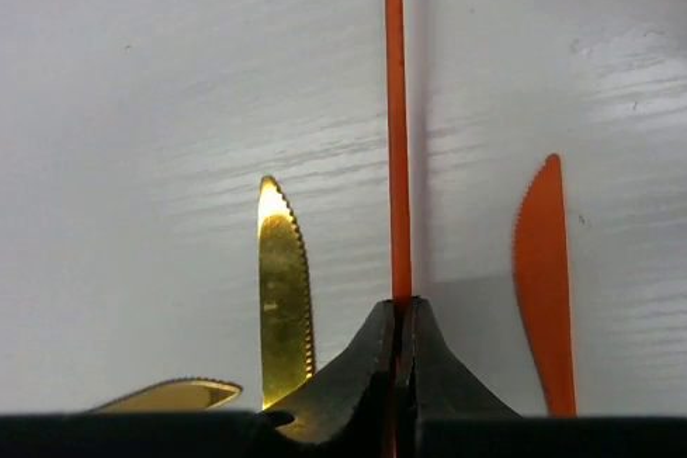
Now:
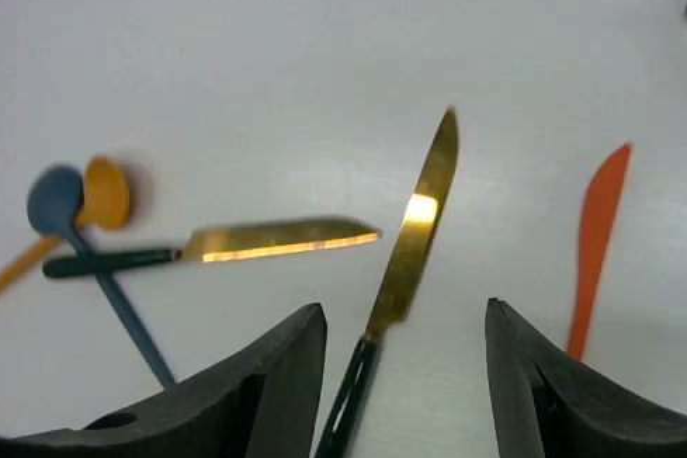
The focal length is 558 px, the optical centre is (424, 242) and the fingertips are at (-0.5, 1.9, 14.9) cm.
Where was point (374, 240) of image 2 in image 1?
[235, 397]
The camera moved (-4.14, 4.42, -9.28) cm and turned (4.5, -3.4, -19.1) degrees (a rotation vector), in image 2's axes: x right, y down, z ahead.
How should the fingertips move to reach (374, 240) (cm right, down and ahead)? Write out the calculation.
In image 1: (235, 397)
Lens distortion: small
Corrected for the turn = (235, 397) rotated by (-4.5, 3.4, 19.1) degrees = (220, 375)
Shift in x = 220 − 374 = -154 px
Pixels from centre = 220 − 424 = -204 px
Depth = (focal length × move right − pixels from centre × move ahead) / shift = (558 × (-4.14) − (-204) × (-9.28)) / (-154) = (-2310.12 − 1893.12) / (-154) = -4203.24 / (-154) = 27.3 cm
Right of the camera = (x − centre x) × depth / focal length = (374 − 424) × 27.3 / 558 = -2.4 cm
Down from the camera = (y − centre y) × depth / focal length = (240 − 242) × 27.3 / 558 = -0.1 cm
Offset = (right, down, depth) − fingertips = (-2.4, -0.1, 27.3) − (-0.5, 1.9, 14.9) = (-1.9, -2.0, 12.4) cm
Between the fingers? no
